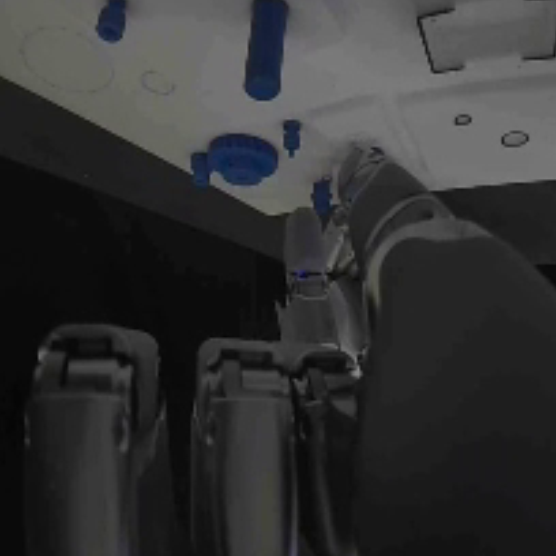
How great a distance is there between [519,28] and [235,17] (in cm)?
13.6

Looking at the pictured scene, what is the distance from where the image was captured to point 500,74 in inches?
7.34

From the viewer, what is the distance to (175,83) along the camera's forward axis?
0.771 feet

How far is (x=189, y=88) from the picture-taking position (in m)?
0.24

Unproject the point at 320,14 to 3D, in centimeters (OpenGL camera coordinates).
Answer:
(1.6, 10.1, -16.0)

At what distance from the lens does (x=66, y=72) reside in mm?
221

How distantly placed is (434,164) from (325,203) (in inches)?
4.50

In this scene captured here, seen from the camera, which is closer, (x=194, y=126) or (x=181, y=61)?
(x=181, y=61)

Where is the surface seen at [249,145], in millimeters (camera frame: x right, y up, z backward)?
(-25, 86, -298)

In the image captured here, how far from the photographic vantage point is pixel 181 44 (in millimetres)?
195

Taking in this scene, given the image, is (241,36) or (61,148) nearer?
(241,36)

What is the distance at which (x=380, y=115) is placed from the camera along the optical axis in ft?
0.83

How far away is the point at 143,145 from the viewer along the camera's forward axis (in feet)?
1.07

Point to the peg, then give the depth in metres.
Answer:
(265,44), 0.151 metres

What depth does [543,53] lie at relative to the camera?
0.14m

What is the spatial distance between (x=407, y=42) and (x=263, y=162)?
0.16 meters

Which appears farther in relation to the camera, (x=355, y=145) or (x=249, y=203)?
(x=249, y=203)

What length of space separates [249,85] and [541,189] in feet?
1.15
